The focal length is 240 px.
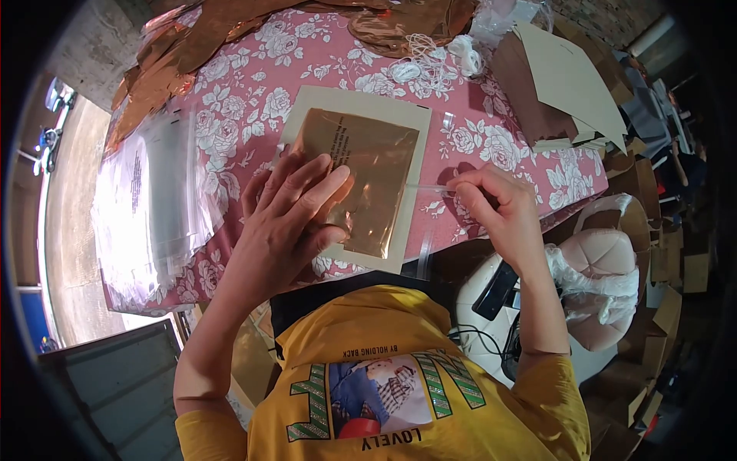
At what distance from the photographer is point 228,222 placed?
0.228 m

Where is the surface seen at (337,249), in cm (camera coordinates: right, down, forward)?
(-3.6, 2.8, 23.8)

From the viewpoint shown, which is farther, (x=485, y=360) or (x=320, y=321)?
(x=485, y=360)

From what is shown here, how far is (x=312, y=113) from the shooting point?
246 mm

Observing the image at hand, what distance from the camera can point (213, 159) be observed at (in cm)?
23.6

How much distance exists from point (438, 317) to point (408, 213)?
29.1cm

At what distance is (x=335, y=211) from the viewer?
24.1 centimetres

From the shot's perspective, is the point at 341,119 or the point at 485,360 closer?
the point at 341,119

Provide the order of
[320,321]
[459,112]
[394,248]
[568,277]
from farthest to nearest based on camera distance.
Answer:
[568,277], [320,321], [459,112], [394,248]

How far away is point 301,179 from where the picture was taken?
8.32 inches

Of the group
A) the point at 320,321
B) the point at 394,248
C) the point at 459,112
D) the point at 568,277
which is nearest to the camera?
the point at 394,248

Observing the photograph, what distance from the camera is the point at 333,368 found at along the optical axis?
203 millimetres

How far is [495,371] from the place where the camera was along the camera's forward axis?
547mm

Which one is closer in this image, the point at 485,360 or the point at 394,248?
the point at 394,248

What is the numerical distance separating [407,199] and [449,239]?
0.209 ft

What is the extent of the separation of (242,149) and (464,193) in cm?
25.3

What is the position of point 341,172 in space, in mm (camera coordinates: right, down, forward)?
(-29, -47, 217)

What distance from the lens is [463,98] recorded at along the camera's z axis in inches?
10.39

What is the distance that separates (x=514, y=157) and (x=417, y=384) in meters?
0.287

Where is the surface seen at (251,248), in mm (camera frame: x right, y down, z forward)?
(-107, 23, 189)

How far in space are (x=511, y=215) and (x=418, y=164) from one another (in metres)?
0.112

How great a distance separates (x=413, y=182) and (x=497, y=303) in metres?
0.512

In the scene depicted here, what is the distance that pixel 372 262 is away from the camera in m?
0.235
